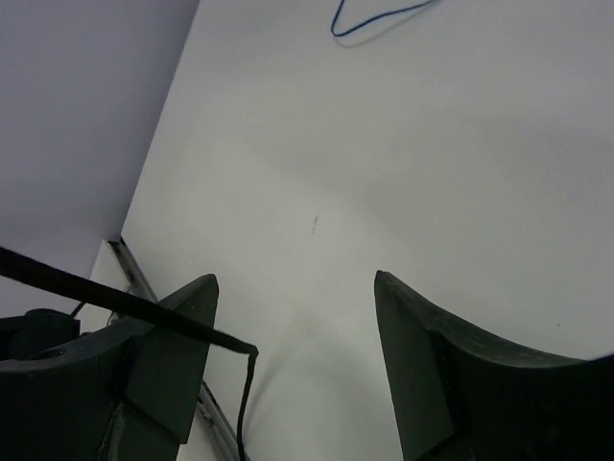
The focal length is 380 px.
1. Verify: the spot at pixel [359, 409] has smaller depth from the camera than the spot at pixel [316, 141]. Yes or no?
yes
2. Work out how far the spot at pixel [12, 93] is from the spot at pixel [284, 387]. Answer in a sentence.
The spot at pixel [284, 387] lies at a distance from the spot at pixel [12, 93] of about 0.573 metres.
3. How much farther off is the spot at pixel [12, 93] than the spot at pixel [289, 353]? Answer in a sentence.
Depth-wise, the spot at pixel [12, 93] exceeds the spot at pixel [289, 353] by 0.254 metres.
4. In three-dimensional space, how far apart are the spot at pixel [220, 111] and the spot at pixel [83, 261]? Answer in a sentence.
The direct distance between the spot at pixel [220, 111] and the spot at pixel [83, 261] works out to 0.425 metres.
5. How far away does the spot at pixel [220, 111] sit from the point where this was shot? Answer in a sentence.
From where the picture was taken, the spot at pixel [220, 111] is about 0.448 metres away.
